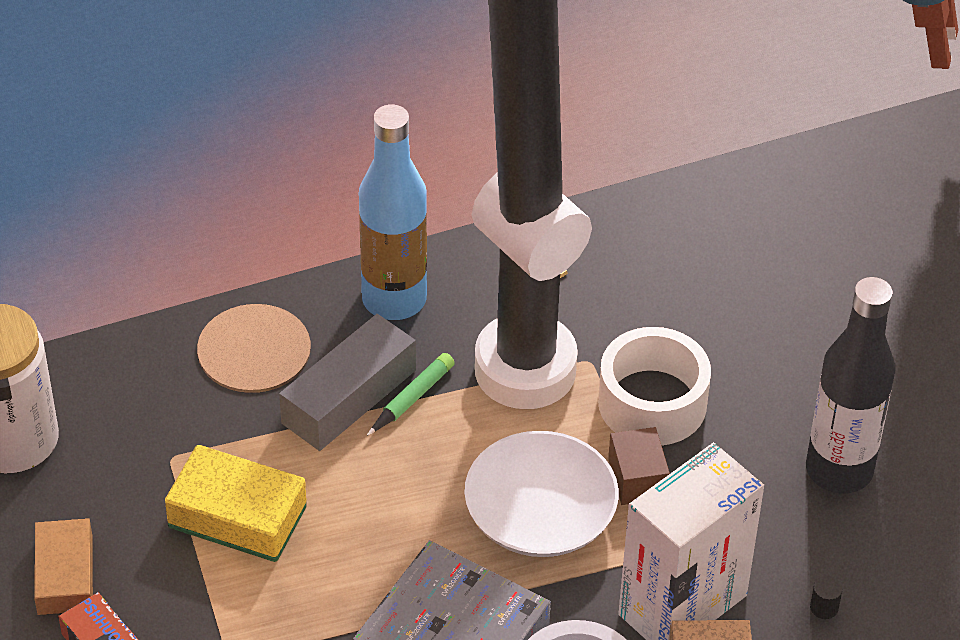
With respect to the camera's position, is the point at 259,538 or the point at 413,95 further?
the point at 413,95

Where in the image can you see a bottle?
(393,222)

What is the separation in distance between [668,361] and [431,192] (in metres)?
1.393

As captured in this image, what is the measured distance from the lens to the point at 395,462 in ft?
7.436

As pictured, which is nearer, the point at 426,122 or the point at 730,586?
the point at 730,586

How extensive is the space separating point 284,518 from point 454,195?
1.543 m

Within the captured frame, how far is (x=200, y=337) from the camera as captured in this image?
2355 millimetres

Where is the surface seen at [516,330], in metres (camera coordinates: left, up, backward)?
(-0.032, -0.009, -2.254)

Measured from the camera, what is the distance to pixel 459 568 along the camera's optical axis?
2133mm

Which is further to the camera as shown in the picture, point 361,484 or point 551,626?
point 361,484

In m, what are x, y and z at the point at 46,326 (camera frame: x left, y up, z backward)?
(0.586, -0.009, -3.505)

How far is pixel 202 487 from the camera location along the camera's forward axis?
219.6cm

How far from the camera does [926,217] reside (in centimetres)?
247.2

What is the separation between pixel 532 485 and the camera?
2.247m

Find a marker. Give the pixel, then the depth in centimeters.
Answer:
(413, 391), 230.1 centimeters

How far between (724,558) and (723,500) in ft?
0.222

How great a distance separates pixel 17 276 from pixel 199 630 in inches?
59.22

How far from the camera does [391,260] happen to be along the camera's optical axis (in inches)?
91.17

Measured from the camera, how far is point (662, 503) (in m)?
2.049
